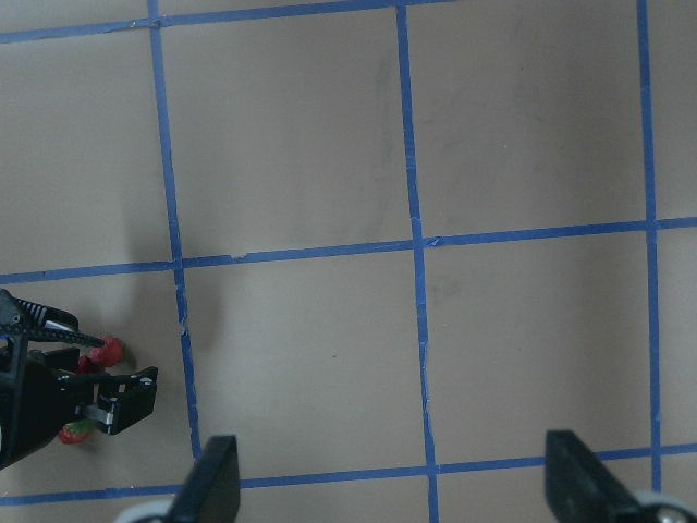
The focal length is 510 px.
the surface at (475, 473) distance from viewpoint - 53.2 cm
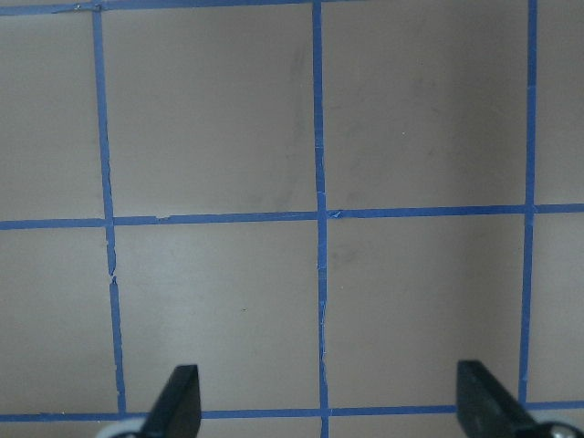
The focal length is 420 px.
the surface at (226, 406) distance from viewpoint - 50.8 cm
